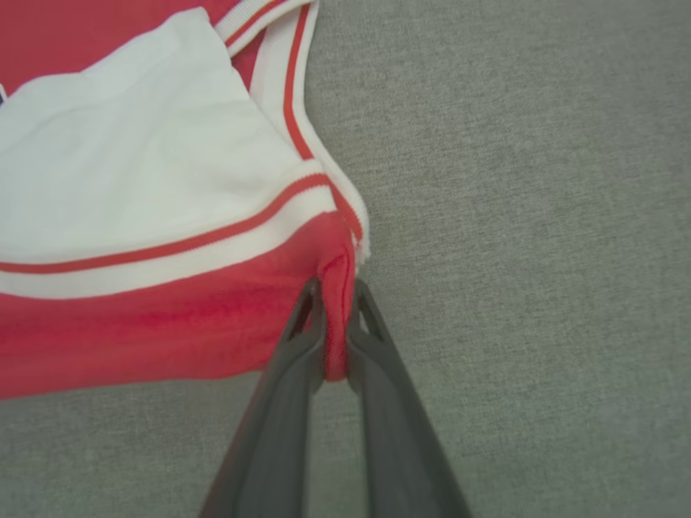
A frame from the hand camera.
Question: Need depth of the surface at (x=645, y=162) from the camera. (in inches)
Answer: 5.8

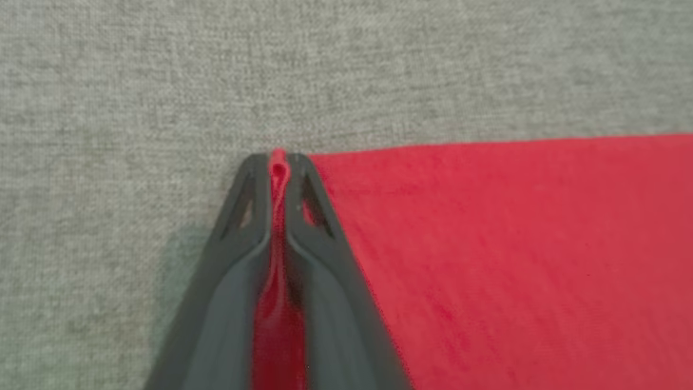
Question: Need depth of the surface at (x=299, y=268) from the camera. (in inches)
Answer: 3.0

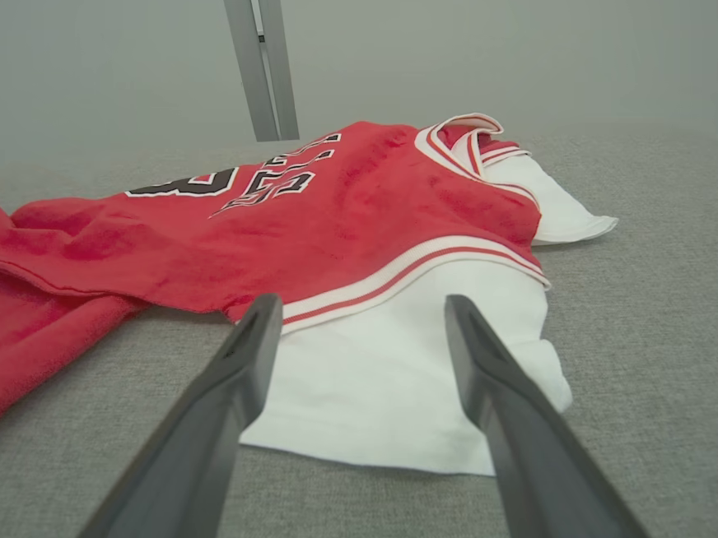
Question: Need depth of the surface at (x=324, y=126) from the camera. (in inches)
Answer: 26.8

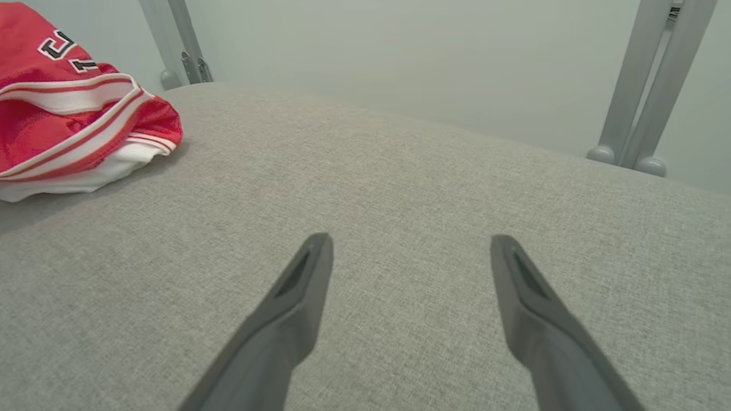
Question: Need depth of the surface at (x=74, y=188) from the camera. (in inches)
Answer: 12.5

